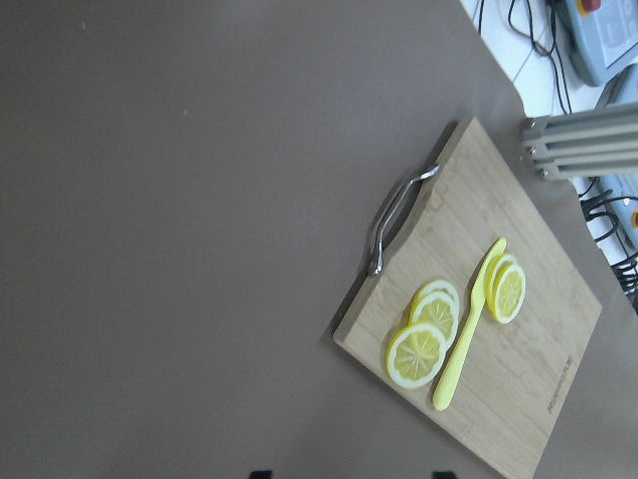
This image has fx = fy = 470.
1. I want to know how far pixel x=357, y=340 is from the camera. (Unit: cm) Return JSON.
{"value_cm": 36.9}
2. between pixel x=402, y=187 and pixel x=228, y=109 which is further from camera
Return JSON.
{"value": "pixel x=402, y=187"}
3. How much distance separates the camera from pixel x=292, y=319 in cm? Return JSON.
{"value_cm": 35.5}
